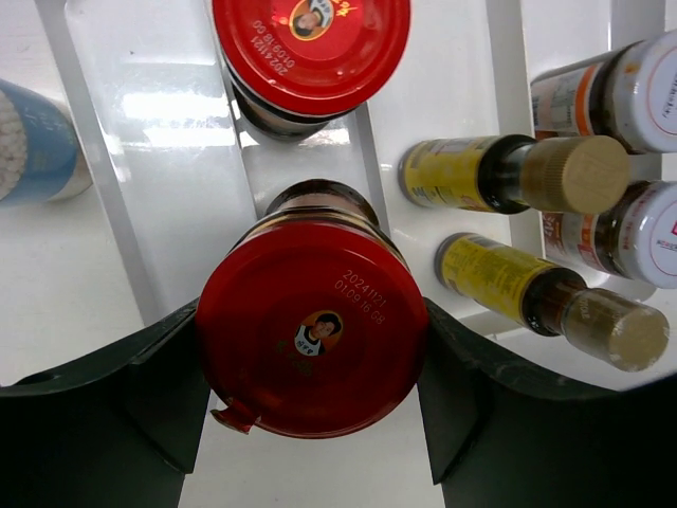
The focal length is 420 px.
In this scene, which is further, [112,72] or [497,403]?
[112,72]

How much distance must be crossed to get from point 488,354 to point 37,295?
0.928 feet

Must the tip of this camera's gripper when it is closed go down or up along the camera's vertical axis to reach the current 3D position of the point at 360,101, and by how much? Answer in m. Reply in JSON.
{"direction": "up", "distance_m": 0.071}

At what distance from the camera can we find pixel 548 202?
0.155 meters

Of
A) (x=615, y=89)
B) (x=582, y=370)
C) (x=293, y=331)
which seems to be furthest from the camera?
(x=582, y=370)

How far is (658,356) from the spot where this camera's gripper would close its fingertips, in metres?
0.140

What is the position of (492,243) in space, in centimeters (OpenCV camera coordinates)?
(10.3, -0.9, 26.3)

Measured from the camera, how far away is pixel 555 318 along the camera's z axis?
0.625 feet

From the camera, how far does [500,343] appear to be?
0.335 m

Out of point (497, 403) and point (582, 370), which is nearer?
point (497, 403)

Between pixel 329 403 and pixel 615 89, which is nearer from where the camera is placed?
pixel 329 403

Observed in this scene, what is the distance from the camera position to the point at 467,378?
86 millimetres

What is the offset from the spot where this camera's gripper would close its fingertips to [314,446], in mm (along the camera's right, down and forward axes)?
(-7, 130, 174)

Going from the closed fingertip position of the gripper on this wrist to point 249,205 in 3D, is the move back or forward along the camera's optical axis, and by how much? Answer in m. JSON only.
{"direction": "forward", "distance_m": 0.125}

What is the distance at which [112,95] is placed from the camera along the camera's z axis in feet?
0.809

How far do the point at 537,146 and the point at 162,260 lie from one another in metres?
0.225

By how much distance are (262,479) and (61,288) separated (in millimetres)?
203

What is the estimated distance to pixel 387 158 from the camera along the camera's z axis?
284 mm

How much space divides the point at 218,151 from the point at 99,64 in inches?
3.26

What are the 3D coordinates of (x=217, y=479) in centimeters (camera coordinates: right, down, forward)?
(-8.6, 16.9, 31.4)

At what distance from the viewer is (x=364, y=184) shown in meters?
0.285

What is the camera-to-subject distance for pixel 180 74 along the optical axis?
25.1cm

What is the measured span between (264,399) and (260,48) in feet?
0.357

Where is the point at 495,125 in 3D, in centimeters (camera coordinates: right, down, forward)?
(11.7, -9.4, 29.4)

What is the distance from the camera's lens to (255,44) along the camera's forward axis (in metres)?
0.133

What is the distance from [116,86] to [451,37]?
0.215 metres

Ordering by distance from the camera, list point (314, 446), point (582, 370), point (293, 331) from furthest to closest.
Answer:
1. point (582, 370)
2. point (314, 446)
3. point (293, 331)
